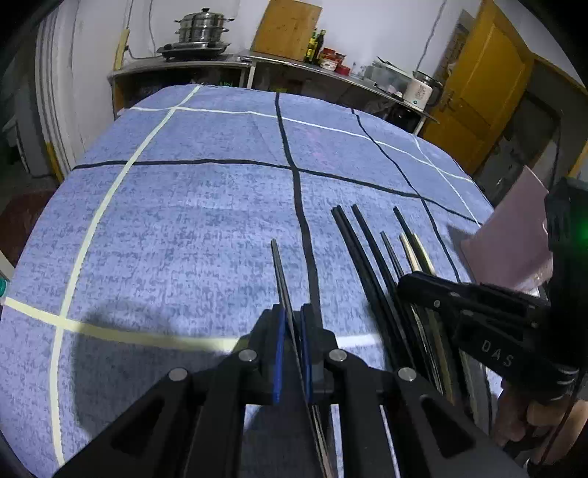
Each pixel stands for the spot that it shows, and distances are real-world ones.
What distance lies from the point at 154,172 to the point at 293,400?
0.666ft

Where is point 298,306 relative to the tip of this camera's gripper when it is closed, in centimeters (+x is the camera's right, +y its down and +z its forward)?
(0.5, -0.3, 0.2)

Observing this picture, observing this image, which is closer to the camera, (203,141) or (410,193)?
(203,141)

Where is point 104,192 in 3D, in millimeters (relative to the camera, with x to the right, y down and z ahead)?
(-158, -51, 138)

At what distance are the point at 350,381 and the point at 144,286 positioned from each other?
0.386ft

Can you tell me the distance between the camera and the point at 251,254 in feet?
0.474

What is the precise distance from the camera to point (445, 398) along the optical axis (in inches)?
1.95

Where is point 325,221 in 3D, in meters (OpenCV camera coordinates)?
(0.028, -0.025, 0.181)

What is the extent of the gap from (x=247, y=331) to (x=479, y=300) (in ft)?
0.540

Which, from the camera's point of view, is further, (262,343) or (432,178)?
(432,178)

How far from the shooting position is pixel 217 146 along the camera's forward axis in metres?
0.208

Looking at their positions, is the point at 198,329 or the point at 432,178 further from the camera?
the point at 432,178

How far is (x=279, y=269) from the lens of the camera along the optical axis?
0.473 feet

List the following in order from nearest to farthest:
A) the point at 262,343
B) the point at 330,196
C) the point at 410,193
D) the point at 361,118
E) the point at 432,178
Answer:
1. the point at 262,343
2. the point at 330,196
3. the point at 410,193
4. the point at 432,178
5. the point at 361,118

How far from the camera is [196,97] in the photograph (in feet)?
0.962

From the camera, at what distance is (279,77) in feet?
3.447

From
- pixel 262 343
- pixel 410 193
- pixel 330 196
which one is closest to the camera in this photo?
pixel 262 343

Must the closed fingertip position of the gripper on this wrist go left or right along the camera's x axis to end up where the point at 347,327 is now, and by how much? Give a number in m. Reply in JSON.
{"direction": "right", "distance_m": 0.035}

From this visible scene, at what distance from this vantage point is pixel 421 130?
1.172m

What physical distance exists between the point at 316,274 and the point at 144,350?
0.378ft

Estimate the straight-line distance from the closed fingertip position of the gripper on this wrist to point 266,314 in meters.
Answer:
0.024

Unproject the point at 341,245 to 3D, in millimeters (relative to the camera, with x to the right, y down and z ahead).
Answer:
(39, -6, 171)

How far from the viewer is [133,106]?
240 mm

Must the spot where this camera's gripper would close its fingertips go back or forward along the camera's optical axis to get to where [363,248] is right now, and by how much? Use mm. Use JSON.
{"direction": "forward", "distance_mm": 42}

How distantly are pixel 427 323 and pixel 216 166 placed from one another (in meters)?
0.223

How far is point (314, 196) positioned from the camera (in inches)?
7.69

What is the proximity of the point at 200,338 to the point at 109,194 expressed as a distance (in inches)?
5.62
